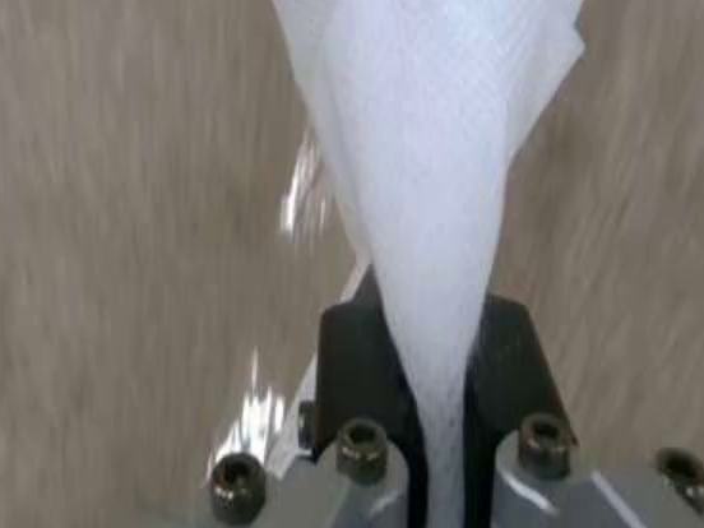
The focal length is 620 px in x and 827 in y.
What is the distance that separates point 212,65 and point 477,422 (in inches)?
5.09

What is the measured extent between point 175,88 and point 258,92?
0.026 m

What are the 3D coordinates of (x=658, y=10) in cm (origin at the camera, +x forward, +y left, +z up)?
(19.0, -9.4, 5.8)

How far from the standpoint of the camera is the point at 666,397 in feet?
0.531

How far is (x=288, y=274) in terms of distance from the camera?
175mm

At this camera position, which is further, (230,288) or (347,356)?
(230,288)

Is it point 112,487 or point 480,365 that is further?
point 112,487

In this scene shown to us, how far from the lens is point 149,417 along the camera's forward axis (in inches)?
6.58

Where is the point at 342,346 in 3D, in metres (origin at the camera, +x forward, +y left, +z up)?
(0.112, 0.002, -0.011)

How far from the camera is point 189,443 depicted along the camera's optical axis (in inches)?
6.50

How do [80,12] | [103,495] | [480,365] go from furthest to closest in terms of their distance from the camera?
[80,12], [103,495], [480,365]

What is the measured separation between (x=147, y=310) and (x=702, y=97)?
16.8 centimetres

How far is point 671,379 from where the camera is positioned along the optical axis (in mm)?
163

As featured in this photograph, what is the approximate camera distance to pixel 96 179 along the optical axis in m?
0.185

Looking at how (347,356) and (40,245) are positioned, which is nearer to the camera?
(347,356)

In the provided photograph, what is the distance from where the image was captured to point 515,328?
11.4cm

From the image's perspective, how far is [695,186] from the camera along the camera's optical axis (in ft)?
0.577

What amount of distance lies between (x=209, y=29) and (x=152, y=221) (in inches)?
1.95

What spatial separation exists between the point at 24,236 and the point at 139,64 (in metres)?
0.052

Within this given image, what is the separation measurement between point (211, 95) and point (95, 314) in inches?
2.34

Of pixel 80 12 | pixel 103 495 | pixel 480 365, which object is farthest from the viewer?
pixel 80 12

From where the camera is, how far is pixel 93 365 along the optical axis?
0.563 ft

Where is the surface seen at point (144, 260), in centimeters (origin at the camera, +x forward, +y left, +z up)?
(17.8, 5.9, 0.1)
